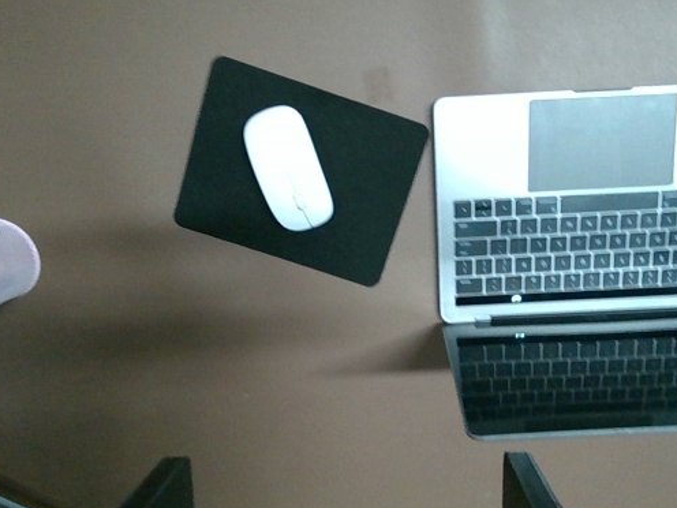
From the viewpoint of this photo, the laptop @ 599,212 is 49 cm away.
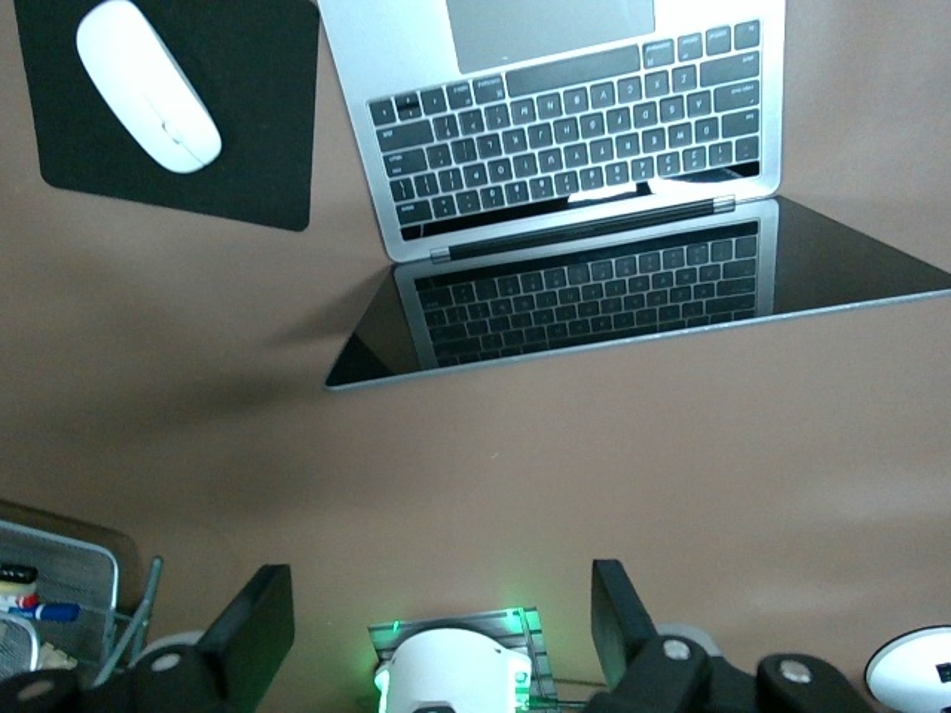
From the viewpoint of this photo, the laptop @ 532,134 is 42 cm away.
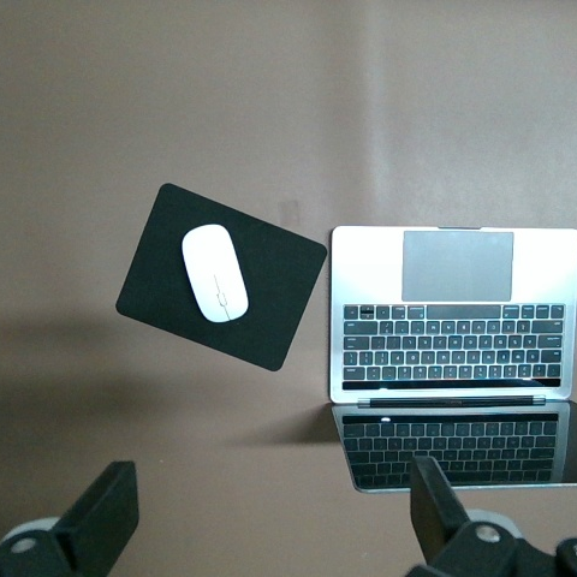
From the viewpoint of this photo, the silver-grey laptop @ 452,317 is 56 cm away.
